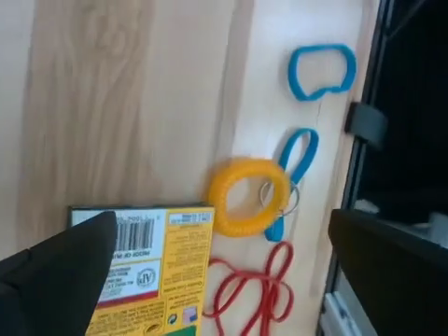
The side-to-side move that centers the gripper on the yellow card packet at pixel (148, 271) is 3.4cm to the left.
To aim directly at the yellow card packet at pixel (148, 271), the end effector must shift, in its own camera frame, down.
The approach-axis offset between the TCP and the yellow card packet at pixel (148, 271) is 1.9cm.
